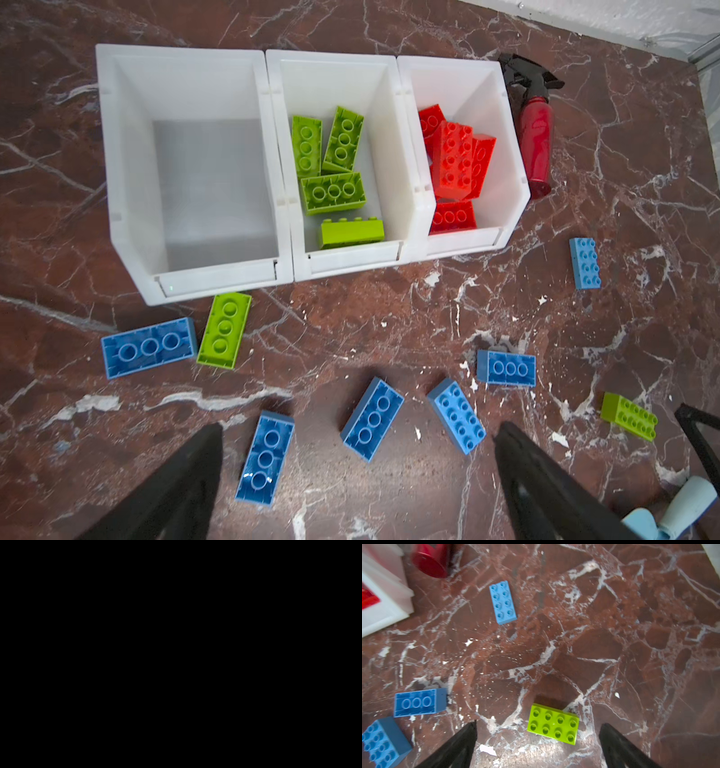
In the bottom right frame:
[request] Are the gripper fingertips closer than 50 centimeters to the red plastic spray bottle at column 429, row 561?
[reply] yes
